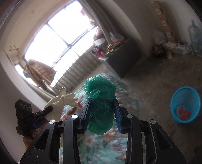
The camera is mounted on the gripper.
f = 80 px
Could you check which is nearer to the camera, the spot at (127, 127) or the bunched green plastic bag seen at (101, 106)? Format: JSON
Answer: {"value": "spot at (127, 127)"}
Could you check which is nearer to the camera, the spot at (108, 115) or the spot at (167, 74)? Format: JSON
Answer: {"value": "spot at (108, 115)"}
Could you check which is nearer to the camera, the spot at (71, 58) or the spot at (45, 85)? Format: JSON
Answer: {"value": "spot at (45, 85)"}
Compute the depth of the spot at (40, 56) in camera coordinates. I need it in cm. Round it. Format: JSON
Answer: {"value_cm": 174}
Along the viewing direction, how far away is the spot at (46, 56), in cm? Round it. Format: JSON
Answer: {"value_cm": 189}
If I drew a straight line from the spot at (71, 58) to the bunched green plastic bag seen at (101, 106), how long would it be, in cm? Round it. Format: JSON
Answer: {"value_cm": 238}
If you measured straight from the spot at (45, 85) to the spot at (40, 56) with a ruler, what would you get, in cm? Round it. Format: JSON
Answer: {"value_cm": 101}
